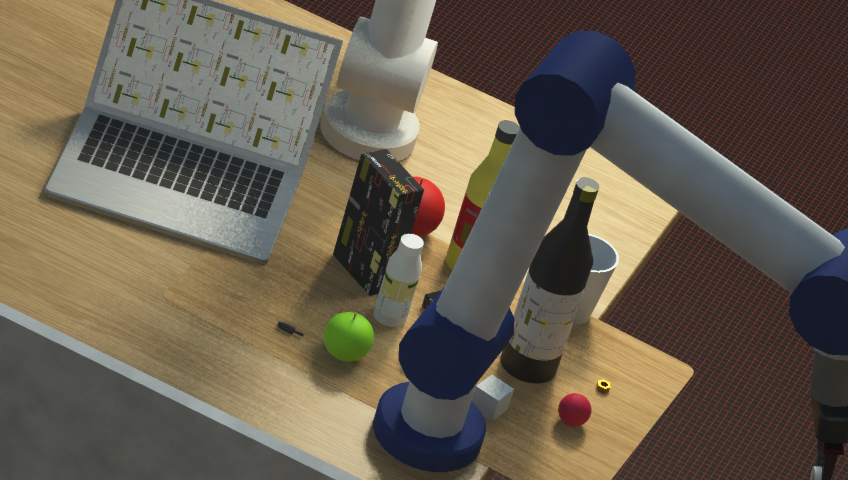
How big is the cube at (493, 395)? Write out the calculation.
Actual size: about 4.8 cm
Opposite edges: (478, 408), (508, 385)
Apparent size = sqrt((508 - 478)^2 + (408 - 385)^2) = 38 px
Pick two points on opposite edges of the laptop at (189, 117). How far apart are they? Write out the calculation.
Actual size: about 30.9 cm
Opposite edges: (90, 86), (308, 154)
Apparent size = sqrt((308 - 90)^2 + (154 - 86)^2) = 228 px
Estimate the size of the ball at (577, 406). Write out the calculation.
Actual size: about 4.2 cm
Opposite edges: (563, 421), (586, 398)
Apparent size = sqrt((586 - 563)^2 + (421 - 398)^2) = 33 px
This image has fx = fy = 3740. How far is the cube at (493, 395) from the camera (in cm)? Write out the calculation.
Distance = focal length * actual size / apparent size = 3740 * 4.8 / 38 = 472.4 cm
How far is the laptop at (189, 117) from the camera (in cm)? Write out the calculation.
Distance = focal length * actual size / apparent size = 3740 * 30.9 / 228 = 506.9 cm
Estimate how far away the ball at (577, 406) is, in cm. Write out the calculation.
Distance = focal length * actual size / apparent size = 3740 * 4.2 / 33 = 476.0 cm
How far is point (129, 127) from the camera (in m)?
5.063
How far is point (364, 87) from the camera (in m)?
5.097
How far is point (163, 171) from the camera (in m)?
5.006
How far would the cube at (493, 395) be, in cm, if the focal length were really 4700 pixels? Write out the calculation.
Distance = focal length * actual size / apparent size = 4700 * 4.8 / 38 = 593.7 cm
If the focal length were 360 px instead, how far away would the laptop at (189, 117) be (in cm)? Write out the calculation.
Distance = focal length * actual size / apparent size = 360 * 30.9 / 228 = 48.8 cm
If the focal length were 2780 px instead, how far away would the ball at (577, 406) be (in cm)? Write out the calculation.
Distance = focal length * actual size / apparent size = 2780 * 4.2 / 33 = 353.8 cm
